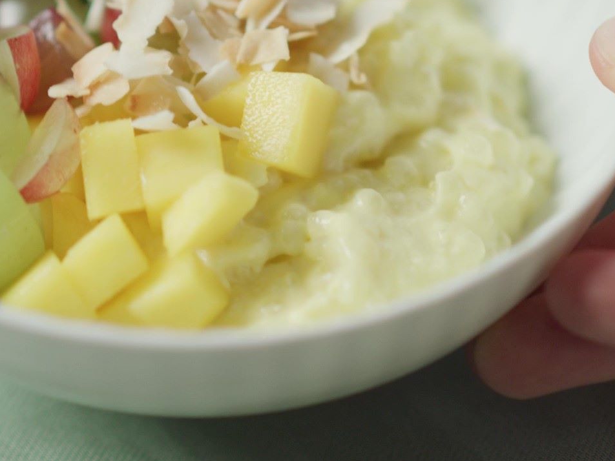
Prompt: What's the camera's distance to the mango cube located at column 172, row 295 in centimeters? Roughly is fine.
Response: Around 17 cm.

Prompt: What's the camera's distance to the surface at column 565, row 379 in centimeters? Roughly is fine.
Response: Around 19 cm.

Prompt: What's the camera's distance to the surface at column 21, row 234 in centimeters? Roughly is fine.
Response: Around 18 cm.

